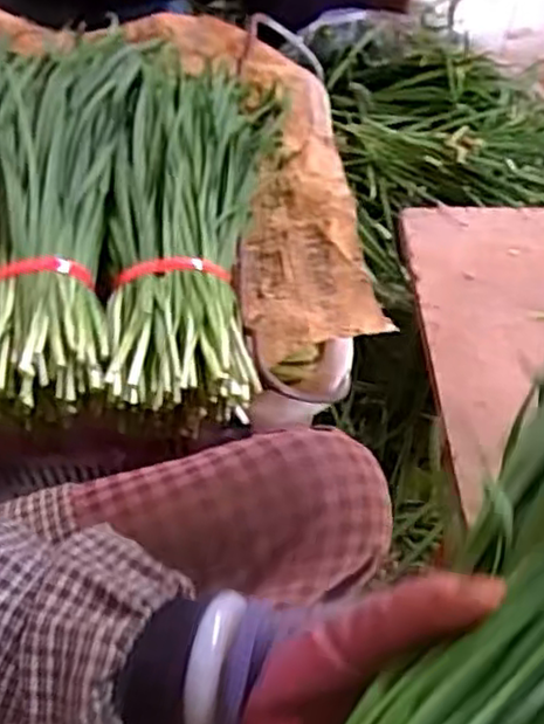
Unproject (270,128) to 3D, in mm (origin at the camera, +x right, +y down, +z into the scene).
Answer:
(-1, -237, 853)

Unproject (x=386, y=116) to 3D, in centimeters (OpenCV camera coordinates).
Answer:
(15.6, -33.0, 112.8)

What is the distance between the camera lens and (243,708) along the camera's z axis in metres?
0.339

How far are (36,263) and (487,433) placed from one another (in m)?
0.371

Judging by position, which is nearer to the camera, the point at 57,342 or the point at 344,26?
the point at 57,342

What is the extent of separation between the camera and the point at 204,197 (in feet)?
2.330

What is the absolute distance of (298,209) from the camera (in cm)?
76.7

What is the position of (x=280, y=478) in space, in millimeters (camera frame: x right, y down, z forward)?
(5, 68, 465)

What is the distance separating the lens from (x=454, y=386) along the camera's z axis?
66.0 centimetres

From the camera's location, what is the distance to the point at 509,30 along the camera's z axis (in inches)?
48.95

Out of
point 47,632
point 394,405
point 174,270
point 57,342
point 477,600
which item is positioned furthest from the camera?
point 394,405

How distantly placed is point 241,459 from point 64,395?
167 millimetres

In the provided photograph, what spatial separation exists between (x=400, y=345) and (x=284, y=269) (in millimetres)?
368

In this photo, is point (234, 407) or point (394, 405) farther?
point (394, 405)

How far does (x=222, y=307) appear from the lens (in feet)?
2.052

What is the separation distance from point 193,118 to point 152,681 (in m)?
0.557

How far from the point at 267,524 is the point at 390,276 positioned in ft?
2.012

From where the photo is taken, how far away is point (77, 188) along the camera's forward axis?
0.713 m

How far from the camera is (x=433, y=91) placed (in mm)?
1110

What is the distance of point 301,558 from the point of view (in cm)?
46.0

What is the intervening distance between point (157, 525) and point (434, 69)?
0.873 metres

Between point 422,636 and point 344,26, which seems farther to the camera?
point 344,26

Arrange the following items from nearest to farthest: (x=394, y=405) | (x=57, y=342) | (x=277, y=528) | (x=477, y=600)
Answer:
(x=477, y=600) → (x=277, y=528) → (x=57, y=342) → (x=394, y=405)
